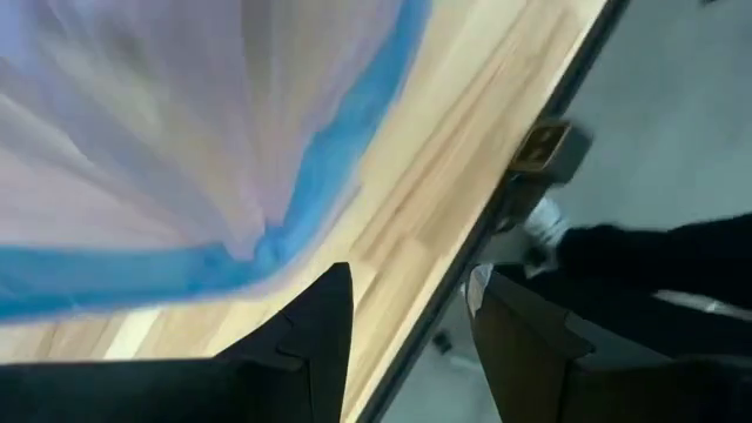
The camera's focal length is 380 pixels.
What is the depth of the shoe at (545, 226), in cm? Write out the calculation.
Real size ≈ 11.3 cm
Edges: (535, 240), (559, 209)
Apparent size = √((559 − 535)² + (240 − 209)²) = 39 px
Depth = focal length × real size ÷ apparent size = 380 × 11.3 ÷ 39 = 110.1 cm
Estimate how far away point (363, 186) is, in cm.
30.6
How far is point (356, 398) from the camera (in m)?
0.326
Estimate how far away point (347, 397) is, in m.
0.323
